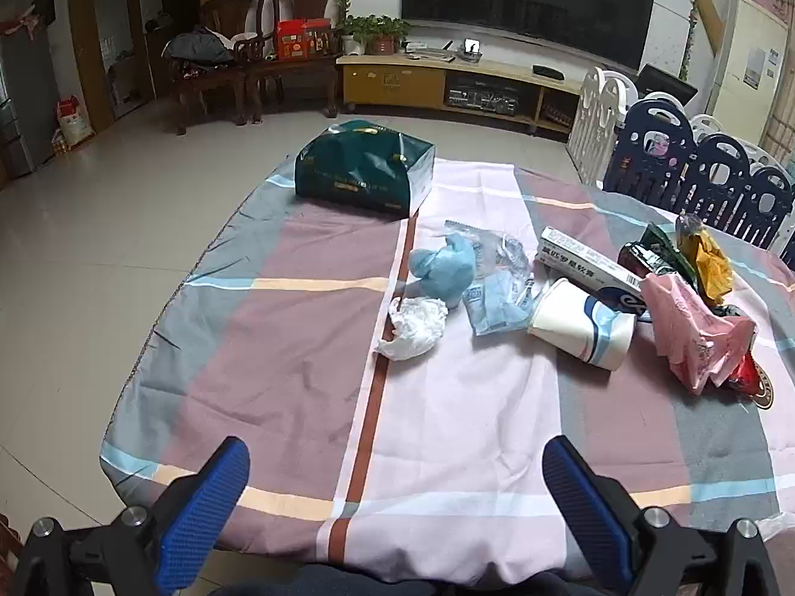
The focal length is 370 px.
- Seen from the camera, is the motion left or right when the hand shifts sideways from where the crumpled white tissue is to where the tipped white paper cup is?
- Right.
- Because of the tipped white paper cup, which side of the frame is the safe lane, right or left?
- Left.
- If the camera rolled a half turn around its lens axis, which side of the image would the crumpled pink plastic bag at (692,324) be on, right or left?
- Left.
